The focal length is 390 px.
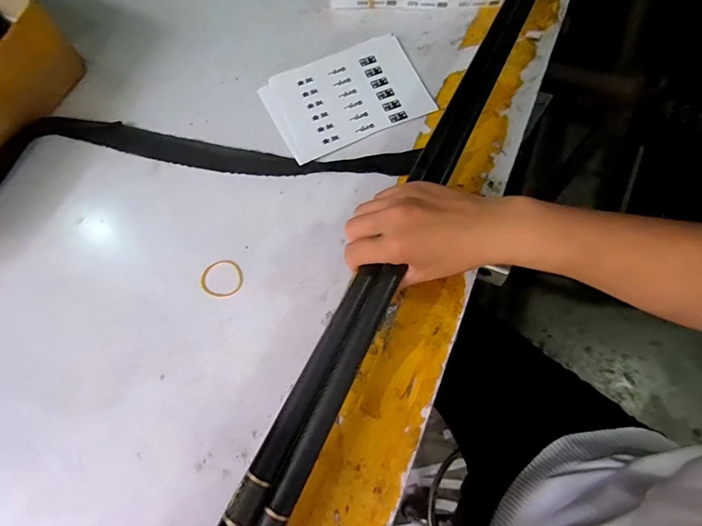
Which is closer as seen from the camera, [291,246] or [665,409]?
[291,246]

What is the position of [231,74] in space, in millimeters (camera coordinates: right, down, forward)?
(-147, -233, 486)

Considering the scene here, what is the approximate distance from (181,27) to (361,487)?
0.57 m

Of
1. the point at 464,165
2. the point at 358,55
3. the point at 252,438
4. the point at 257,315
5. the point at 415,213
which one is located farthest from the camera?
the point at 358,55

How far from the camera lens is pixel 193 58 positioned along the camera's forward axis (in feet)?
1.63

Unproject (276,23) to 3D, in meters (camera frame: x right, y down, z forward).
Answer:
(-0.098, -0.315, 0.517)

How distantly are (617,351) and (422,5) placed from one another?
3.175ft

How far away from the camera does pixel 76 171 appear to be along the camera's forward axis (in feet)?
1.44

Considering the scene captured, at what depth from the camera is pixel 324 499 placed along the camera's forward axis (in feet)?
1.03

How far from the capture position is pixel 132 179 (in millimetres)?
433

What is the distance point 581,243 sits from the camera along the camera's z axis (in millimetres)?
279

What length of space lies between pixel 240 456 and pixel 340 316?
0.14 meters

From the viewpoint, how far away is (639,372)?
99.1cm

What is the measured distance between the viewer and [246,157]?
0.44m

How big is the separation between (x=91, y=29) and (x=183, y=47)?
126 mm

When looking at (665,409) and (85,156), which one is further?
(665,409)

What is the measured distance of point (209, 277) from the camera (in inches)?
15.30

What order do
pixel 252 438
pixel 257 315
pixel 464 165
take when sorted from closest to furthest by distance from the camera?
pixel 252 438
pixel 257 315
pixel 464 165

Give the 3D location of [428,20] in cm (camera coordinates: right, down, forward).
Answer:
(9.8, -30.6, 49.7)

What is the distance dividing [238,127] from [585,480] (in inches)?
19.93

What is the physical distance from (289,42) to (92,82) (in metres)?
0.24

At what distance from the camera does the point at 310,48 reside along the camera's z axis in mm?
496

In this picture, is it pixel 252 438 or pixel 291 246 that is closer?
pixel 252 438
